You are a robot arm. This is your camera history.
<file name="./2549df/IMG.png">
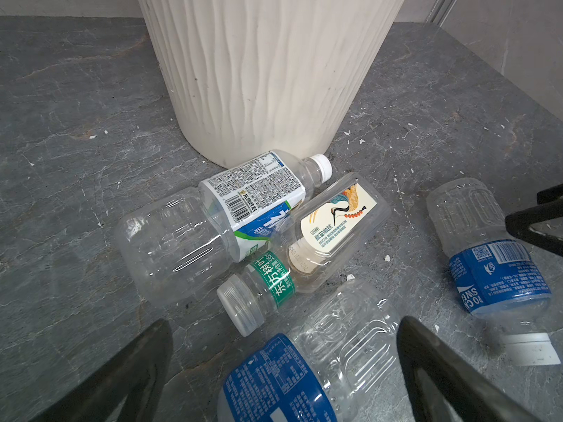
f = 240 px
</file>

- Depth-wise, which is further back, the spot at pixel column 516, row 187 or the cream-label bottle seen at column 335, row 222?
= spot at pixel column 516, row 187
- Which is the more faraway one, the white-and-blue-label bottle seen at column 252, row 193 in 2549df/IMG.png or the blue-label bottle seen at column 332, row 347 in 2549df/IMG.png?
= white-and-blue-label bottle
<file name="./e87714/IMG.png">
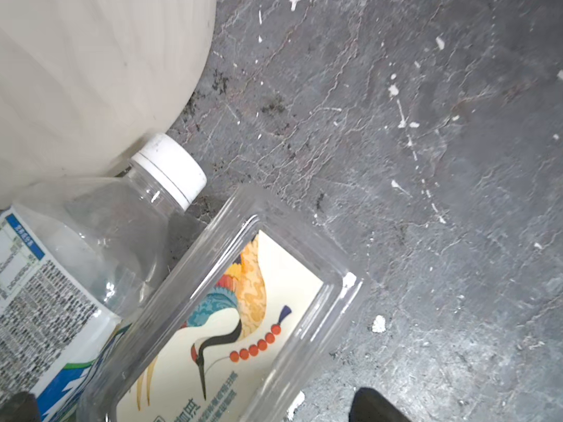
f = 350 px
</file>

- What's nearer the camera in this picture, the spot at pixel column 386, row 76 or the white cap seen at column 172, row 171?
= white cap seen at column 172, row 171
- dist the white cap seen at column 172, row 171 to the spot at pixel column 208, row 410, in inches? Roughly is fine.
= 3
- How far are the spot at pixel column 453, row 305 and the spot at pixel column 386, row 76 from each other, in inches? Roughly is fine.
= 4
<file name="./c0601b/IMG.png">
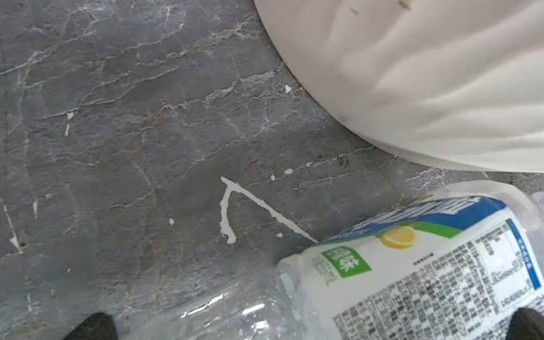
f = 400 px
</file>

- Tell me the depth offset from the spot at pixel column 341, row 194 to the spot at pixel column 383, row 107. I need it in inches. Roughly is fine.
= -2
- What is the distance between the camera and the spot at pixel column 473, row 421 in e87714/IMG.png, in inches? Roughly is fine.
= 7
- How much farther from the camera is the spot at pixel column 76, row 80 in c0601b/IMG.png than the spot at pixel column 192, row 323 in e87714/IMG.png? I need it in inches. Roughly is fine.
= 2
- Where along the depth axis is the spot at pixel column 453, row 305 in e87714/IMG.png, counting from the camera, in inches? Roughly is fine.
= 7
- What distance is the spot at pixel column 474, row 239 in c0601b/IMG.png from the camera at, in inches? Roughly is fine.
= 5
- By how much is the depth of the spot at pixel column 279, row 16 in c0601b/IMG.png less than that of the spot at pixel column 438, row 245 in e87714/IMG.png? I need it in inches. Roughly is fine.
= 2
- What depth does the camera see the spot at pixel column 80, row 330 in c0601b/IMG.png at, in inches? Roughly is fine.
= 4
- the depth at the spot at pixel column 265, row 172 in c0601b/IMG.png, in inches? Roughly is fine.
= 7
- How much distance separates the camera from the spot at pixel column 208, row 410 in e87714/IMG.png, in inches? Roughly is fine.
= 4
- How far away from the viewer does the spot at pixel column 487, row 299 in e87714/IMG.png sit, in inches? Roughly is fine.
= 8
